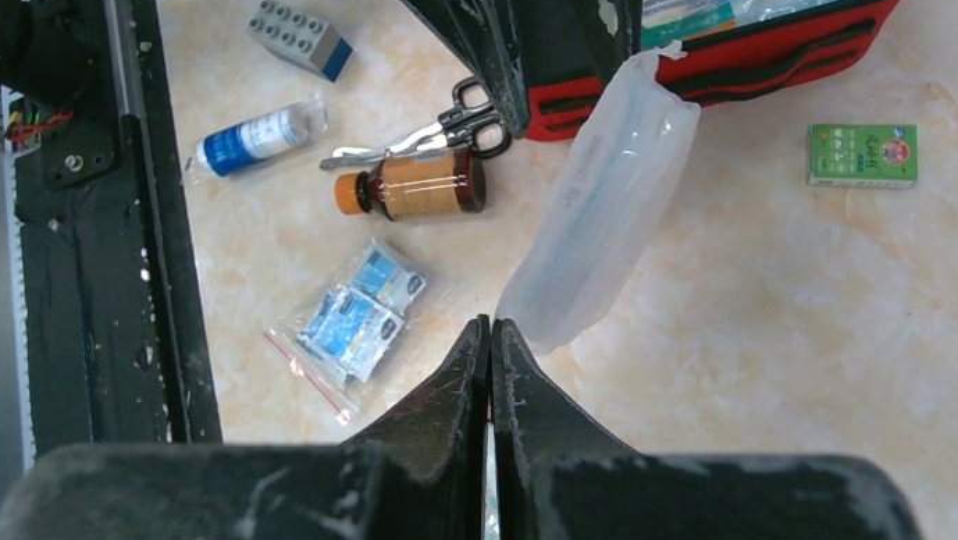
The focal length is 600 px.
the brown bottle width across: 1.5 inches
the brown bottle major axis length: 4.1 inches
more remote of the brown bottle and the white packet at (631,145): The brown bottle
